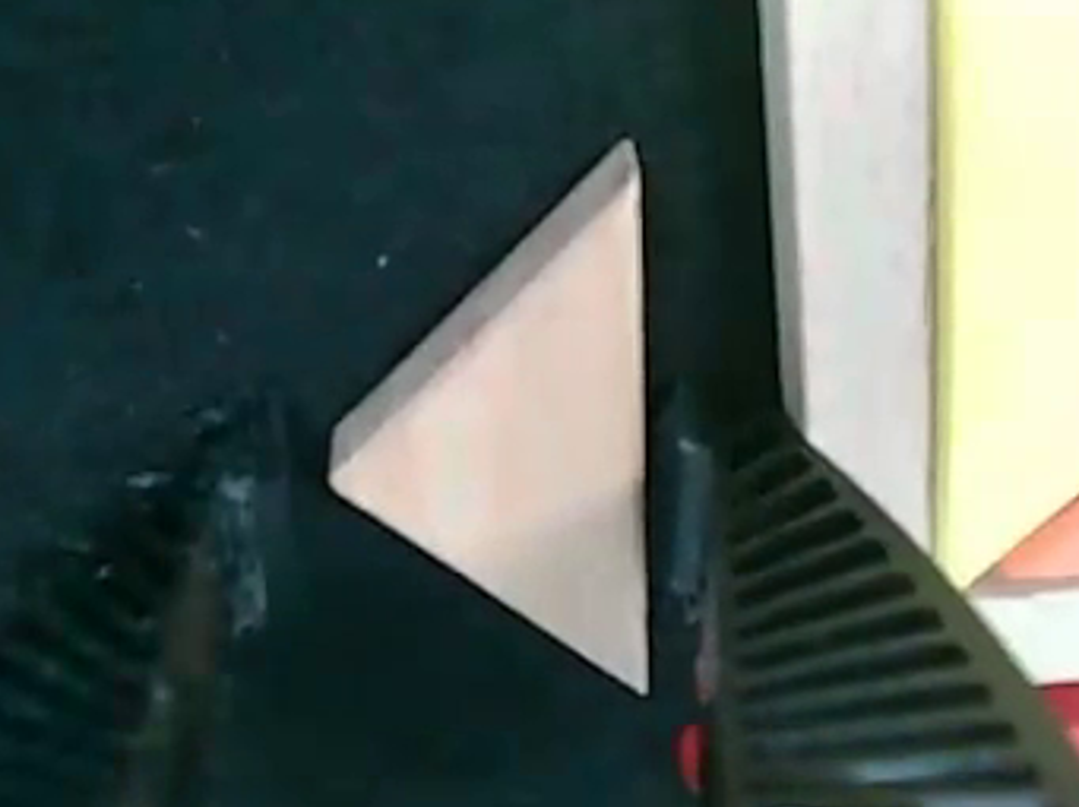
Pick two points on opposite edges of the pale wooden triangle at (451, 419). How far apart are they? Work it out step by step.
Actual size ≈ 2.5 cm
Edge pixels: (342, 421), (643, 417)
Size in pixels = √((643 - 342)² + (421 - 417)²) = 301 px
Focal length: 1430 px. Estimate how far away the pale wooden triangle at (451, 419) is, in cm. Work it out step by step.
Depth = focal length · actual size / size in pixels = 1430 · 2.5 / 301 = 11.9 cm
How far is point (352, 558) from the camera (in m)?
0.125
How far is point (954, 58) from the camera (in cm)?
10.1
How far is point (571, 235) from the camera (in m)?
0.108
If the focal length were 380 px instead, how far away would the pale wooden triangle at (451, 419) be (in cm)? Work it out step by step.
Depth = focal length · actual size / size in pixels = 380 · 2.5 / 301 = 3.2 cm
